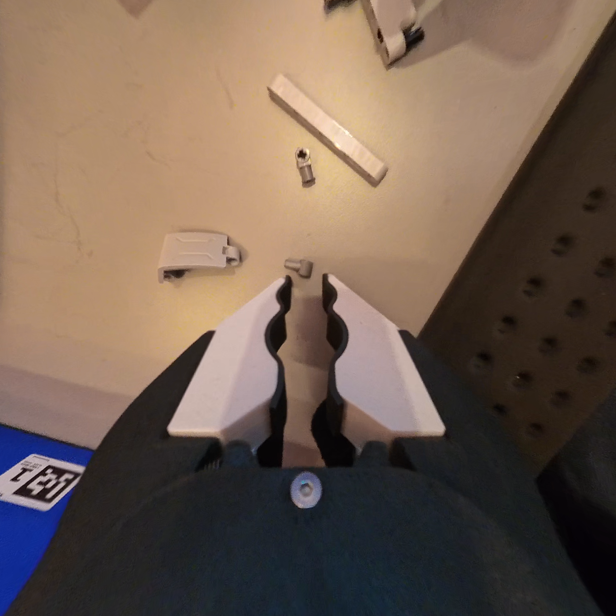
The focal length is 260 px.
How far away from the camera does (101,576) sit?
0.040m

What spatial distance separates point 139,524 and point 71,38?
0.697ft

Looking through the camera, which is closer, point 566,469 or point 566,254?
point 566,254

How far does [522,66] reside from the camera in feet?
0.406

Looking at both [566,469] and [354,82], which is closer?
[354,82]

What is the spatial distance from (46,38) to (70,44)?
0.013 metres

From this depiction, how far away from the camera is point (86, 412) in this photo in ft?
0.609

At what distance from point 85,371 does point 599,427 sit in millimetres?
334

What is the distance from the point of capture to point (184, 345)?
16.9cm

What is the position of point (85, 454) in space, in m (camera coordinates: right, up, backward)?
(-0.158, -0.104, -0.188)

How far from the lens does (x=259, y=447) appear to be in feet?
0.594

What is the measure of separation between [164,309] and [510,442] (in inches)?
6.84

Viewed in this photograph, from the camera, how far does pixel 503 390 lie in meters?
0.141

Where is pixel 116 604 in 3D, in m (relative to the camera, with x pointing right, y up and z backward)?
(-0.027, -0.042, -0.038)

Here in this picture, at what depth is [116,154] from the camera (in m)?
0.144

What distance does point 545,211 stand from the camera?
122mm

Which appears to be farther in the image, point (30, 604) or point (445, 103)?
point (445, 103)

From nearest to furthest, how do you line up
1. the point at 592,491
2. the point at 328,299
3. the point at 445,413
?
1. the point at 445,413
2. the point at 328,299
3. the point at 592,491

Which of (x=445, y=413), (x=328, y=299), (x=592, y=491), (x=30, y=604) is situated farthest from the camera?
(x=592, y=491)

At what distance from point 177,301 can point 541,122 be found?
21.5cm

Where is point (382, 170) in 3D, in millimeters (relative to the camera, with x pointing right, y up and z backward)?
(37, 68, -132)

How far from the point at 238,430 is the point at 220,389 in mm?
13

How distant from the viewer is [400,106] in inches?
5.15
